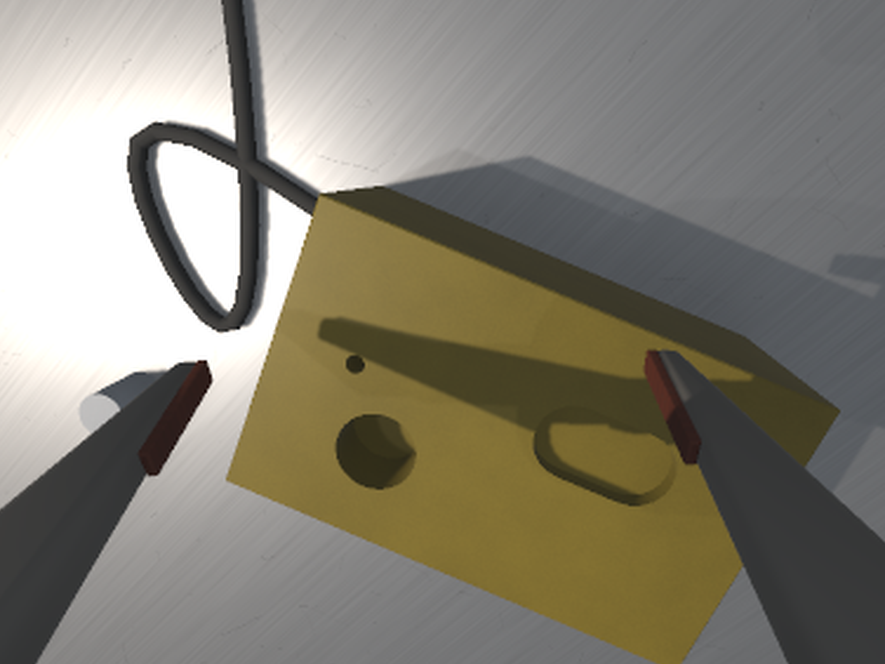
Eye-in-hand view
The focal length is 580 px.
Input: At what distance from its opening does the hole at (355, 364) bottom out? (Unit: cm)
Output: 1
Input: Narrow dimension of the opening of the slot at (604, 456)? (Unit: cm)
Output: 2
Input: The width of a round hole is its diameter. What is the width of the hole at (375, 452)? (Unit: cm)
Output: 2
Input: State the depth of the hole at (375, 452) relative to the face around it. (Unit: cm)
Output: 2
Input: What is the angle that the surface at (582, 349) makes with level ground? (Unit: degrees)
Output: 0
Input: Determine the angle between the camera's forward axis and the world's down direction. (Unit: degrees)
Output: 18
